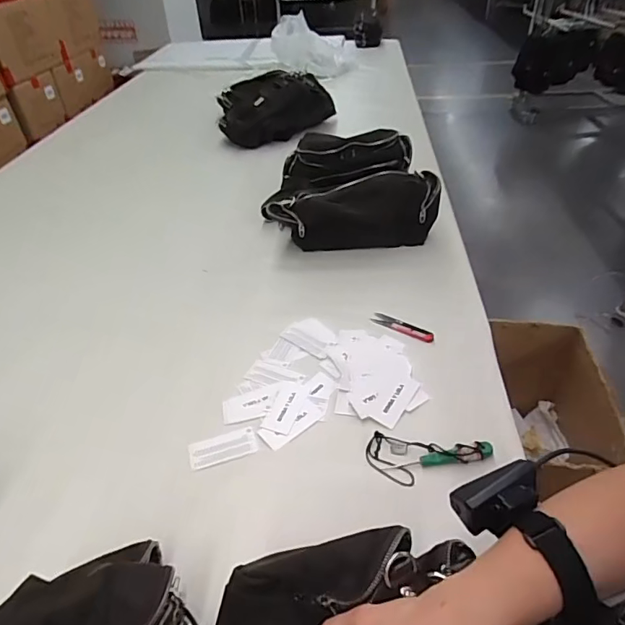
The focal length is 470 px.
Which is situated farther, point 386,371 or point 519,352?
point 519,352

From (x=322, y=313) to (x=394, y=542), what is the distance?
1.473 ft

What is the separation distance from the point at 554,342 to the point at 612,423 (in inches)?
11.82

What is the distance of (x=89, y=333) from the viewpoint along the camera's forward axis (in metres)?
0.793

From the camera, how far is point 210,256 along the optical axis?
0.976 meters

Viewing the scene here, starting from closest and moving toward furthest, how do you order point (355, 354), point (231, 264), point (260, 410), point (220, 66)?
point (260, 410), point (355, 354), point (231, 264), point (220, 66)

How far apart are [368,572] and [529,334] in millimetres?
1005

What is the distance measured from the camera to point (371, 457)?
57.9 centimetres

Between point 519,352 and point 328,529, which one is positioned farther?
point 519,352

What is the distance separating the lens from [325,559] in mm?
378

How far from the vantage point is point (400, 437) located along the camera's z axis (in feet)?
1.935

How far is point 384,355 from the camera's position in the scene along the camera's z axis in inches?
27.89

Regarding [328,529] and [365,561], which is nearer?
[365,561]

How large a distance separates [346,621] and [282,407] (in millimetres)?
318

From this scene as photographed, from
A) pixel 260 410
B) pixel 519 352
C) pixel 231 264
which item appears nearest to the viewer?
pixel 260 410

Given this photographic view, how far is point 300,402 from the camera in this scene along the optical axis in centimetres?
64.8

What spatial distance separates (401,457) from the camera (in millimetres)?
574

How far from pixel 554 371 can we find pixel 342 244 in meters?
0.727

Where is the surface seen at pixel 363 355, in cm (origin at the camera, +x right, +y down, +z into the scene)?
(7.7, 6.4, 70.5)

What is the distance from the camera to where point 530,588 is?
0.308 meters

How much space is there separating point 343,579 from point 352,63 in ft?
7.633

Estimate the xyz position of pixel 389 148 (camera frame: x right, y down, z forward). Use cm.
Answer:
(17.8, -37.8, 108.5)

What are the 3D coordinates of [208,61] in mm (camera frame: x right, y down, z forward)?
(-564, -1359, 2556)
